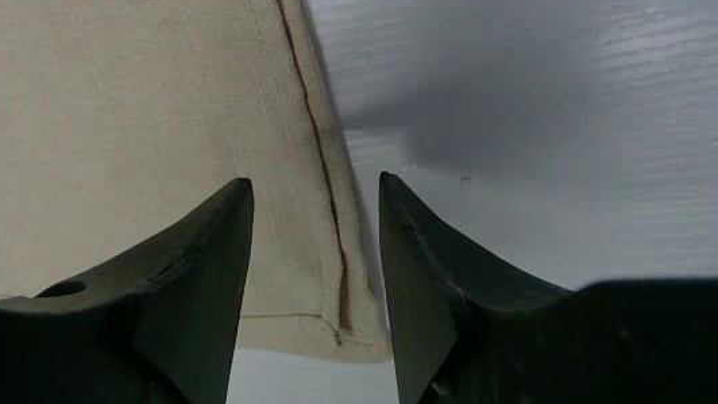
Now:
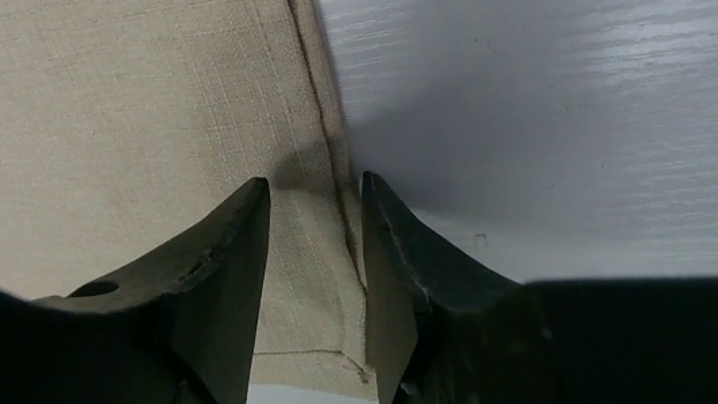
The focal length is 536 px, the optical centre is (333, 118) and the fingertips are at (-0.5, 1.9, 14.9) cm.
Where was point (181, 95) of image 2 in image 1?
[186, 70]
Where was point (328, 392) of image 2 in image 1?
[307, 356]
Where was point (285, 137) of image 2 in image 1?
[274, 112]
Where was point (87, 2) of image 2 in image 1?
out of view
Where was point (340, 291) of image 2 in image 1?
[322, 256]
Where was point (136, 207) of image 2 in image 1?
[135, 179]
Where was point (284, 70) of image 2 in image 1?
[272, 53]
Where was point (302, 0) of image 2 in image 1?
out of view
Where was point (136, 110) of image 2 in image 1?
[137, 89]
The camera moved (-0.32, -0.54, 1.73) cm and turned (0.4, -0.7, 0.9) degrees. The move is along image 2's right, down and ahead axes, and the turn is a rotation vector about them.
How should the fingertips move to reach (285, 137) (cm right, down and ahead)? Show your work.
Match in image 1: (274, 112)
Lens distortion: small
With the camera's turn undone = (274, 112) rotated by (-0.4, 0.7, -0.9) degrees = (281, 117)
Parallax in y = 117 − 137 = -20 px
Pixels from centre = 117 − 118 = -1 px
Depth = (focal length × move down − pixels from centre × move ahead) ÷ parallax = (536 × (-0.54) − (-1) × 1.73) ÷ (-20) = (-289.44 − (-1.73)) ÷ (-20) = -287.71 ÷ (-20) = 14.4 cm
Right of the camera = (x − centre x) × depth ÷ focal length = (285 − 333) × 14.4 ÷ 536 = -1.3 cm
Down from the camera = (y − centre y) × depth ÷ focal length = (137 − 118) × 14.4 ÷ 536 = 0.5 cm
From the fingertips = (right, down, depth) − fingertips = (-1.3, 0.5, 14.4) − (-0.5, 1.9, 14.9) = (-0.8, -1.4, -0.5) cm
If I closed now, would that point be between the fingertips? maybe
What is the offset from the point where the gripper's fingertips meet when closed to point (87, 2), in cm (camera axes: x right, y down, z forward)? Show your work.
Match in image 1: out of view, so can't triangulate
Depth by eye ≈ 15.3 cm
Right of the camera = (x − centre x) × depth ÷ focal length = (87 − 333) × 15.3 ÷ 536 = -7.0 cm
Down from the camera = (y − centre y) × depth ÷ focal length = (2 − 118) × 15.3 ÷ 536 = -3.3 cm
From the fingertips = (right, down, depth) − fingertips = (-7.0, -3.3, 15.3) − (-0.5, 1.9, 14.9) = (-6.5, -5.2, 0.4) cm
If I closed now, would that point be between the fingertips? no
